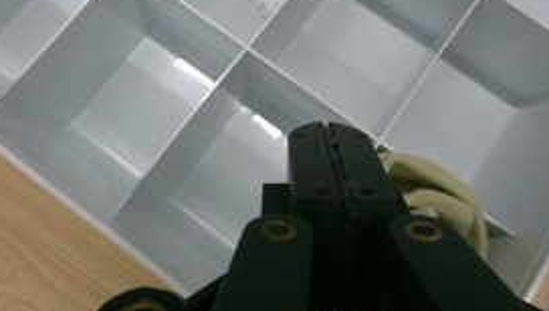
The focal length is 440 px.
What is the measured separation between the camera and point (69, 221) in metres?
0.212

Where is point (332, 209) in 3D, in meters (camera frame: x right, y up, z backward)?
(0.010, -0.009, -0.078)

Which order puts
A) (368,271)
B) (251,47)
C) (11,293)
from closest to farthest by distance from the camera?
(368,271) → (251,47) → (11,293)

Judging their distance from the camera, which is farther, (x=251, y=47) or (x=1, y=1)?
(x=1, y=1)

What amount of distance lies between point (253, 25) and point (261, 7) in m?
0.011

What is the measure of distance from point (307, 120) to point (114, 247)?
0.109 meters

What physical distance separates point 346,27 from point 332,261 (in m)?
0.172

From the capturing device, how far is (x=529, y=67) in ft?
0.635

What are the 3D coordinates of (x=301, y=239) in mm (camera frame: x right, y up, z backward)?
(4, -13, -68)

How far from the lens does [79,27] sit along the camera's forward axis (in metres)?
0.176

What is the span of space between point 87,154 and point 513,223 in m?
0.188

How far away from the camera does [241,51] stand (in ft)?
0.565

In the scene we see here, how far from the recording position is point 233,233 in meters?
0.210

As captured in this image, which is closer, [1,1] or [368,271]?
[368,271]

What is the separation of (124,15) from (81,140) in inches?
2.53

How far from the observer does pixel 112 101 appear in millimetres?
219

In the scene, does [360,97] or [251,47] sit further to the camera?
[360,97]

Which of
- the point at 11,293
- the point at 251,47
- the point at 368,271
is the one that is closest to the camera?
the point at 368,271

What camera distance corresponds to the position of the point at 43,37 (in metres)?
0.225

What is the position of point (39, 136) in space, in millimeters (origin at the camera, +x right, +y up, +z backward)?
(-98, 8, -186)

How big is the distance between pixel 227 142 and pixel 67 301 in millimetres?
103

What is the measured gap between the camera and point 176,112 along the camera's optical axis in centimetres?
21.9

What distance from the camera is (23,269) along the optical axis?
0.685 ft
